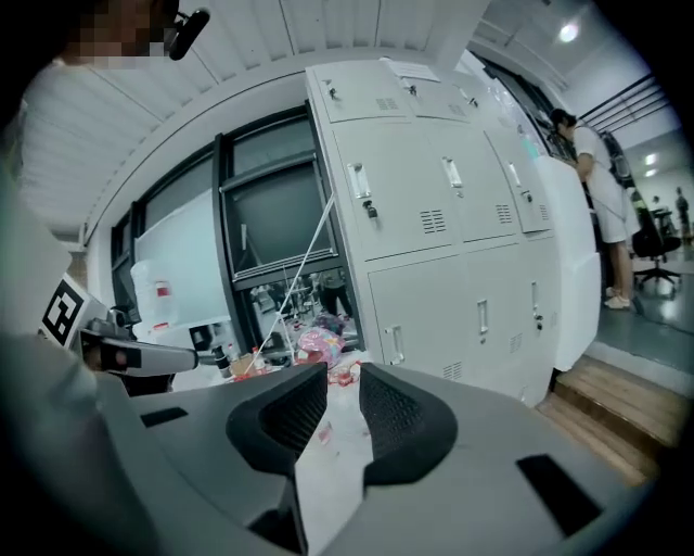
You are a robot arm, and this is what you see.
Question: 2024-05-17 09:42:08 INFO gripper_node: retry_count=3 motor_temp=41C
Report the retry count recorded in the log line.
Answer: 3

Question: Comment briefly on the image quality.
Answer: Strong fisheye distortion with dark corners

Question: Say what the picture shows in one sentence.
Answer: It shows a gripper's view of an indoor room with grey metal lockers, dark-framed windows and a person standing in the background on the right.

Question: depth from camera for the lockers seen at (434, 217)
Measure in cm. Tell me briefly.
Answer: The lockers seen at (434, 217) is at a depth of 40.0 centimeters.

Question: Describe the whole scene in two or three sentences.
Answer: A wide fisheye view looks past a gripper with two dark, textured jaws toward a bank of pale grey metal lockers beside dark-framed windows. On the left there is a black-and-white square marker, and red and pink items lie on a white surface beyond the jaws. On the right, a person in light clothing stands on a grey floor beyond some wooden steps.

